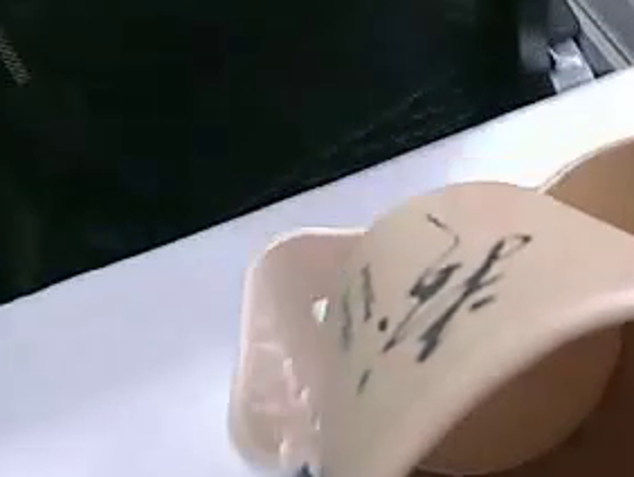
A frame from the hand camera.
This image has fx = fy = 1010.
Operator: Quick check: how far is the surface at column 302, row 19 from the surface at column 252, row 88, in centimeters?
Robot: 6.1 cm
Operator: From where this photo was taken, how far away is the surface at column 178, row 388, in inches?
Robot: 17.8 in
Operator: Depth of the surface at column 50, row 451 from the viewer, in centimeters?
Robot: 44.9 cm
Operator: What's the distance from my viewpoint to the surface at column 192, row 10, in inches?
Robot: 21.8 in
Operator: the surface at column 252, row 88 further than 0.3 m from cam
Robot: yep
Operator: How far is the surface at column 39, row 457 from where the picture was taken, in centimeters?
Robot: 44.8 cm
